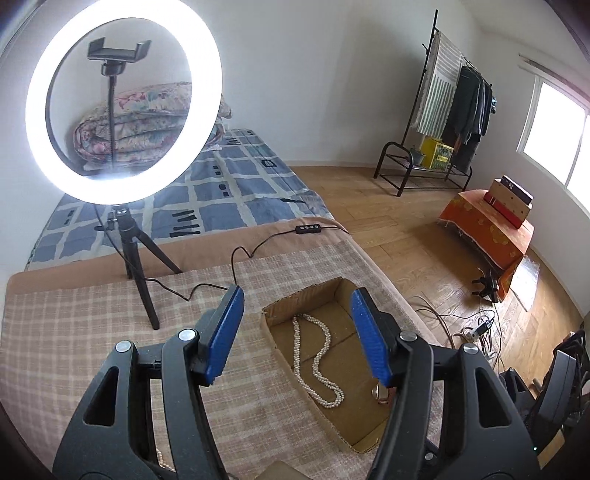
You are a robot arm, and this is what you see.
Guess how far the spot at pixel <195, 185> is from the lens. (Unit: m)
0.711 meters
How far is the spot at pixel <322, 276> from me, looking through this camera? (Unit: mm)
469 millimeters
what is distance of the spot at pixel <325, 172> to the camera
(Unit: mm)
1762 millimeters
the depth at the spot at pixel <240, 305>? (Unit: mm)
109 millimeters
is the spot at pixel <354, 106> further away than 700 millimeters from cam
yes
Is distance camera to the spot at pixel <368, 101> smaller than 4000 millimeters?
yes
